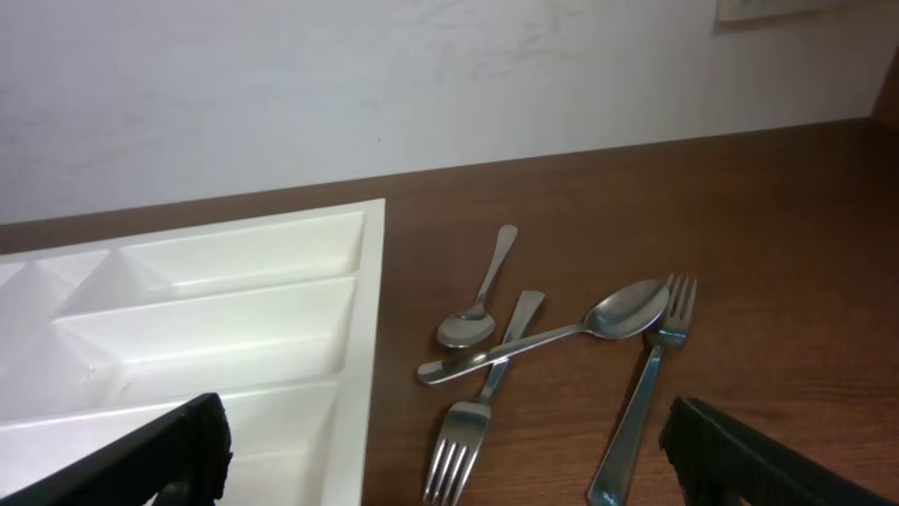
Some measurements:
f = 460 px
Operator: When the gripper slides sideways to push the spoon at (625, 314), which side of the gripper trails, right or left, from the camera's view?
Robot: left
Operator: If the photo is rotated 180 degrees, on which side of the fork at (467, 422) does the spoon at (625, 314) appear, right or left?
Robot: left
